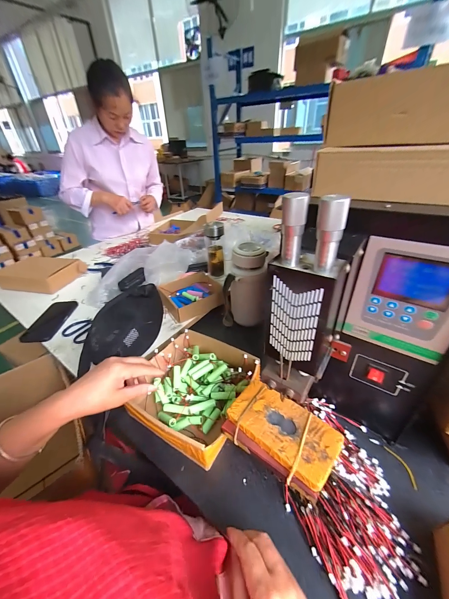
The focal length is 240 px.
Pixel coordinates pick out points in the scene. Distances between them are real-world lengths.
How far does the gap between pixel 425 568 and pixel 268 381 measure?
0.289m

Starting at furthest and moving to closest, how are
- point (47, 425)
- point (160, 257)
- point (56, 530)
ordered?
point (160, 257) → point (47, 425) → point (56, 530)

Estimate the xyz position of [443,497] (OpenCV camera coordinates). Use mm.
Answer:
(320, 288, 357)

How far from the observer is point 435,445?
40.5 cm

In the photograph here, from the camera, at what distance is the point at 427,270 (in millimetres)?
263

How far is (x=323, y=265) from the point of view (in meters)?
0.215

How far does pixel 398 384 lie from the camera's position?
35.0 cm

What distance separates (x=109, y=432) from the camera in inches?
17.90

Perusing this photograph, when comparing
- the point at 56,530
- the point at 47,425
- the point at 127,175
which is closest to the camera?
the point at 56,530

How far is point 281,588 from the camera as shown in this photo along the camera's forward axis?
0.733ft

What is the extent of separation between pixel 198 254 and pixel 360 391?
27.01 inches

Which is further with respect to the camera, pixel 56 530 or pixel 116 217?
pixel 116 217

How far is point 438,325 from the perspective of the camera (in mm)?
282

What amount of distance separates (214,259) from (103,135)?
93.6 cm

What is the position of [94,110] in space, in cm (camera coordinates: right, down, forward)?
(-59.8, -87.2, 107.1)

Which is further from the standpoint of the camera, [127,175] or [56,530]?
[127,175]

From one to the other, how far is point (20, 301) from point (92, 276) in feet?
0.760

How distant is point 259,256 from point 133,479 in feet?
1.748

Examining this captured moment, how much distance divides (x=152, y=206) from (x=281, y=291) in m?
1.193

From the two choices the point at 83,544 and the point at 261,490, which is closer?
the point at 83,544

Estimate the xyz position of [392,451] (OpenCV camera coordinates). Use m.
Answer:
(0.279, 0.251, 0.404)

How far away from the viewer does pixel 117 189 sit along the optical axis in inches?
48.04

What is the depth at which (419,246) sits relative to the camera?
25.3 centimetres
